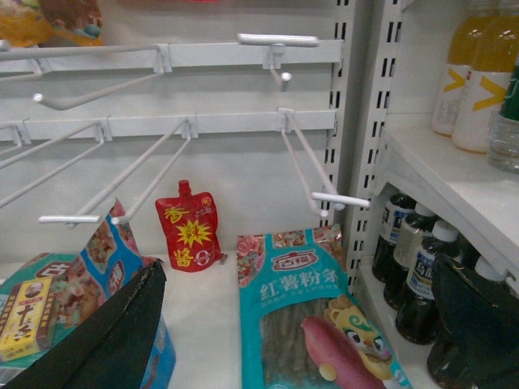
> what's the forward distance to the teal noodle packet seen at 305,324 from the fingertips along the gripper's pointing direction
~8.4 inches
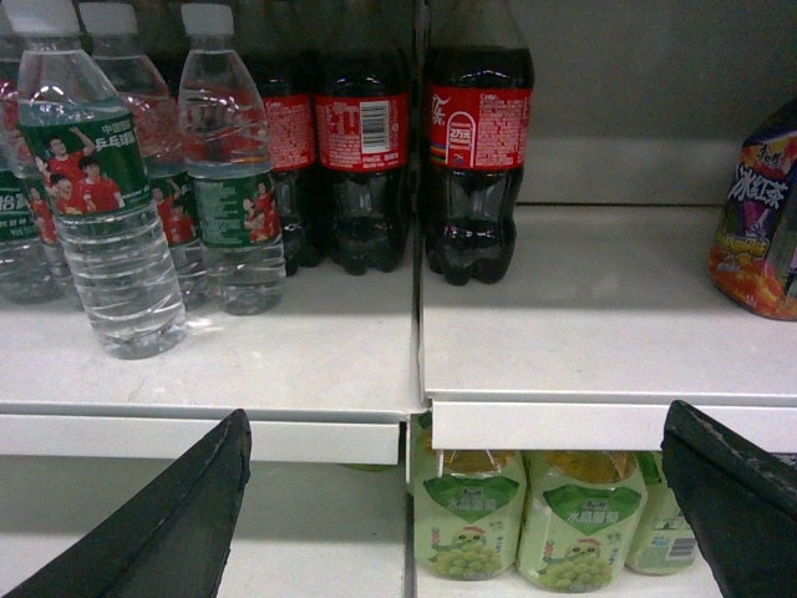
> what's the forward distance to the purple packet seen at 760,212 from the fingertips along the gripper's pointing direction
~11.4 inches
